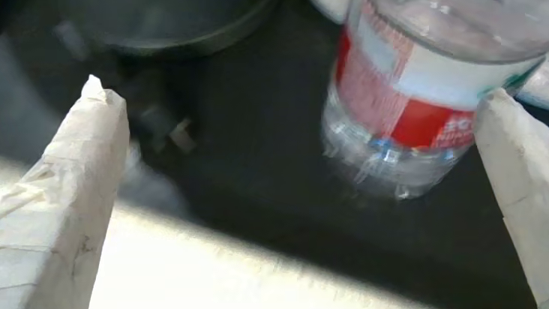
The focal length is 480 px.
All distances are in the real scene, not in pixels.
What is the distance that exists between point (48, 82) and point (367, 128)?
0.598ft

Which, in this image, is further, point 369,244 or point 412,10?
point 369,244

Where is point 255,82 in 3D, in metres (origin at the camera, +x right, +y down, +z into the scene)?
(-0.010, -0.039, 0.258)

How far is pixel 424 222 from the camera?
231 millimetres

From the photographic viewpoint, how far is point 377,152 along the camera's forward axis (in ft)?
0.640

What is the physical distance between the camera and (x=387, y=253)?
227 mm

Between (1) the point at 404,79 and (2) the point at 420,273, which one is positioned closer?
(1) the point at 404,79

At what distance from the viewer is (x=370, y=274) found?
0.224m

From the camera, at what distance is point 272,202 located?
0.775 feet

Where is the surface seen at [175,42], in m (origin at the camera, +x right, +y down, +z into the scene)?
(-0.053, -0.060, 0.255)

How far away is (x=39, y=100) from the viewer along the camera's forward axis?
0.855 ft

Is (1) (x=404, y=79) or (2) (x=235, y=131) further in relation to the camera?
(2) (x=235, y=131)

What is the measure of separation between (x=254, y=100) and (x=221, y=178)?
0.148 ft

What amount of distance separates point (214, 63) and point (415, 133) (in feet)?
0.430

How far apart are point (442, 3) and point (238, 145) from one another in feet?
0.460

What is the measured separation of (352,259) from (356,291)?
0.047 ft

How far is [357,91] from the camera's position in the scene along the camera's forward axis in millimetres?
174

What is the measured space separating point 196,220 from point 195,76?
0.262 feet

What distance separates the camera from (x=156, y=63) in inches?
10.45

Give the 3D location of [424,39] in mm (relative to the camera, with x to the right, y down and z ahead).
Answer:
(41, -32, 132)

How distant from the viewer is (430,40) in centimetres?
13.2
